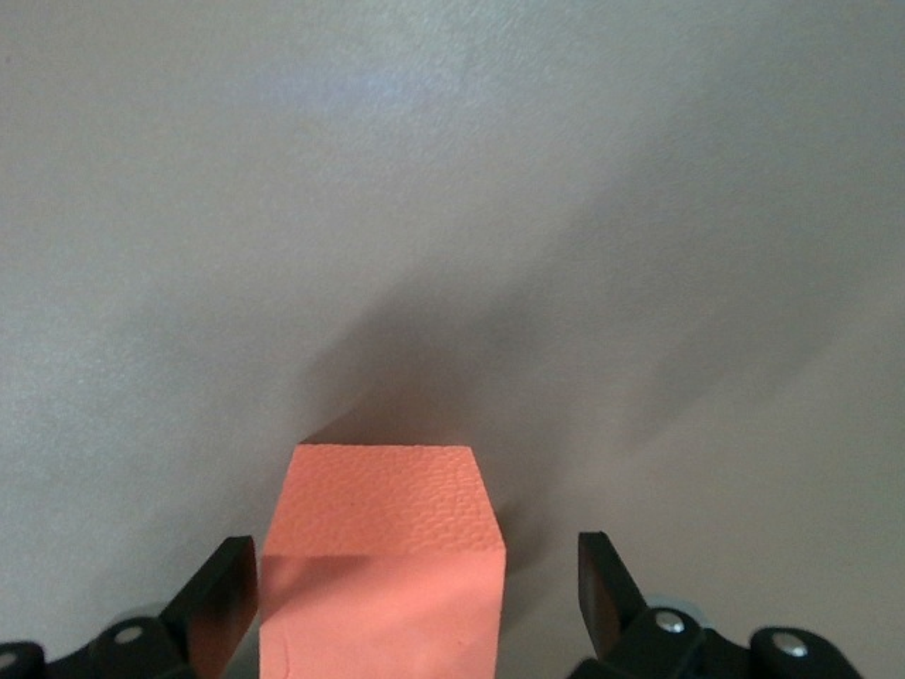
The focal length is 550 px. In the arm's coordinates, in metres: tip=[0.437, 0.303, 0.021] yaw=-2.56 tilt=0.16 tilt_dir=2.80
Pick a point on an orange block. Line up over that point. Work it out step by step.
Orange block: pixel (385, 559)
Where the gripper would land: (420, 541)
Gap right in the image ≈ -0.008 m
Gap up in the image ≈ 0.019 m, after correcting for the viewing angle (in raw pixels, the point is below the landing spot)
Image right, in the arm's axes = (cos(yaw), sin(yaw)) = (cos(-2.56), sin(-2.56)) = (-0.836, -0.549)
Image up, in the arm's axes = (-sin(yaw), cos(yaw)) = (0.549, -0.836)
Move = gap right × image right + gap up × image up = -0.008 × (-0.836, -0.549) + 0.019 × (0.549, -0.836) = (0.017, -0.011) m
New position = tip + move = (0.437, 0.303) + (0.017, -0.011) = (0.454, 0.292) m
Length of the move = √(0.017² + (-0.011)²) = 0.02025 m
Already lined up (within 0.02 m)? 0.02025 ≥ 0.02, so no
